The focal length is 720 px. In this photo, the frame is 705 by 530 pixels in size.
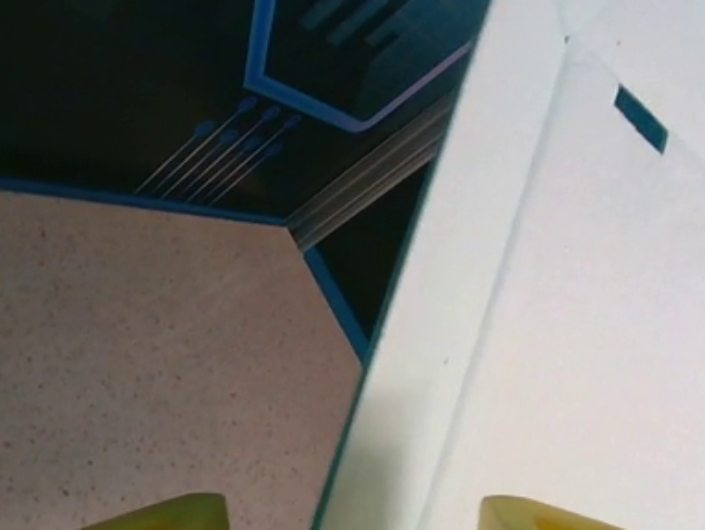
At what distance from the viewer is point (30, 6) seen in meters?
0.408

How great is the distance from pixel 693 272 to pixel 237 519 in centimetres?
41.5

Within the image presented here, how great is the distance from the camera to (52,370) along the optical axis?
0.449 m

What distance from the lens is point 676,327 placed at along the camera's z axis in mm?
164

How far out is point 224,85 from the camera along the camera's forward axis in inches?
22.65

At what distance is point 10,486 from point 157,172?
32.6 centimetres

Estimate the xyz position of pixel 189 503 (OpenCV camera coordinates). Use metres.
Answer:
(-0.020, 0.028, 0.085)

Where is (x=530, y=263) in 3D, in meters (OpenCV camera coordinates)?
(0.034, 0.000, 0.139)

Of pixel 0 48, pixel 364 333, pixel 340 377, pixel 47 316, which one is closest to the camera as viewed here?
pixel 0 48

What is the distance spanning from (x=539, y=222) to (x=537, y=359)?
0.087 ft

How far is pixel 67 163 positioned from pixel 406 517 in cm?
51.6

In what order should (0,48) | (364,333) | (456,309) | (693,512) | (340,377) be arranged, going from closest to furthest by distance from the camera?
(456,309)
(693,512)
(0,48)
(340,377)
(364,333)

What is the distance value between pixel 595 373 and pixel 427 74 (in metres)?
0.629

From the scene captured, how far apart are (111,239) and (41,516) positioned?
244 mm

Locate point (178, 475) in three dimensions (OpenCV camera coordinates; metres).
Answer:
(-0.118, 0.142, 0.483)

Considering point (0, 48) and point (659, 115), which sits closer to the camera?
point (659, 115)

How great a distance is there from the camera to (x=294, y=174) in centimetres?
78.5

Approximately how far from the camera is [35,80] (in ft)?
1.515

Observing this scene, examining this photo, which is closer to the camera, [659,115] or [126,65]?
[659,115]

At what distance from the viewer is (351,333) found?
2.763 ft

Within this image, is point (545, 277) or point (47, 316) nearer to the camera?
point (545, 277)

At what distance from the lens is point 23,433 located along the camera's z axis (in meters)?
0.405

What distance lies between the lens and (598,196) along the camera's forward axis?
151 mm
